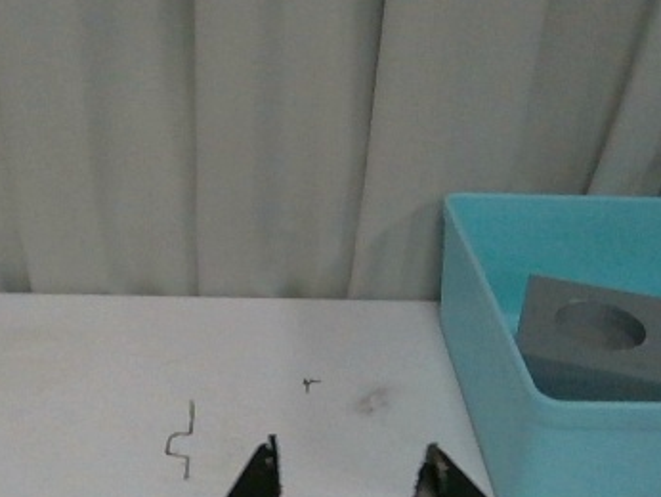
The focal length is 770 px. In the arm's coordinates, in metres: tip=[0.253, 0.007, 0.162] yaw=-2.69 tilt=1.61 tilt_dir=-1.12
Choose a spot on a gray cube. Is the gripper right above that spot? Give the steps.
Gray cube: at (591, 341)
Where the gripper would land: below the image
Error right in the image ≈ 0.186 m
Error up in the image ≈ 0.297 m
Image right, in the arm's axes = (cos(yaw), sin(yaw)) = (cos(-2.69), sin(-2.69)) = (-0.900, -0.436)
Image up, in the arm's axes = (-sin(yaw), cos(yaw)) = (0.436, -0.900)
Move = error right * image right + error up * image up = 0.186 * (-0.900, -0.436) + 0.297 * (0.436, -0.900) = (-0.038, -0.348) m
Goal = tip + move = (0.253, 0.007) + (-0.038, -0.348) = (0.215, -0.341) m
Length of the move = sqrt((-0.038)^2 + (-0.348)^2) = 0.350 m
Lined up (within 0.02 m)? 0.350 >= 0.02, so no
